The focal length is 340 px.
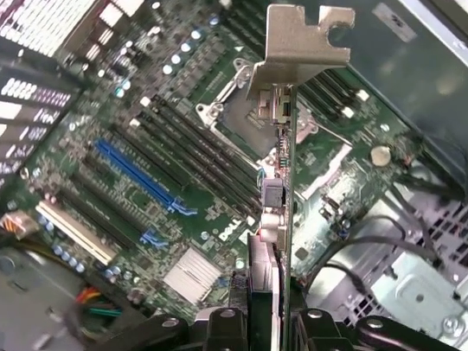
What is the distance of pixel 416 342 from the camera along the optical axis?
0.290 ft

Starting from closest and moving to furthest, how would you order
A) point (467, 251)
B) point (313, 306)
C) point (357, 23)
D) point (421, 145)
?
point (357, 23) < point (467, 251) < point (421, 145) < point (313, 306)

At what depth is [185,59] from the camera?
32.3 cm

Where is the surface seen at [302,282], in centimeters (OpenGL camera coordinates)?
(6.8, -10.6, -33.3)

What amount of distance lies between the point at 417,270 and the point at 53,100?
0.332 meters

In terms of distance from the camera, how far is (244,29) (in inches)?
12.54

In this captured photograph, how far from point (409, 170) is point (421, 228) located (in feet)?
0.202

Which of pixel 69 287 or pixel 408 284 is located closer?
pixel 408 284

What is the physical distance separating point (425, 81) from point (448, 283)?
0.155 m

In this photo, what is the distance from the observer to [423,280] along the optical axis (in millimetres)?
255

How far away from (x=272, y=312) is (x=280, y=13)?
4.02 inches

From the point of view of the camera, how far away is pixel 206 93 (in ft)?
1.068

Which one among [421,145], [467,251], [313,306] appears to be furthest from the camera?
[313,306]

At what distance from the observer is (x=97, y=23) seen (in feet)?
1.000

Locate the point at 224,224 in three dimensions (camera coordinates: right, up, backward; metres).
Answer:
(-0.009, -0.048, -0.337)

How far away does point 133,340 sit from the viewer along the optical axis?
91 mm

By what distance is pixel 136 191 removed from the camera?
1.104 ft

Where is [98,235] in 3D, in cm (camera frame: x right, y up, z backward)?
(-13.4, -6.0, -34.1)

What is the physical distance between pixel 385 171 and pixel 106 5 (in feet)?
0.965

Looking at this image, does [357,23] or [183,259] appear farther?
[183,259]

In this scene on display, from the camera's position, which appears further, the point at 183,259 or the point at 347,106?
the point at 183,259

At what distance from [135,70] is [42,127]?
100 mm

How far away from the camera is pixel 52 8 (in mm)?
251
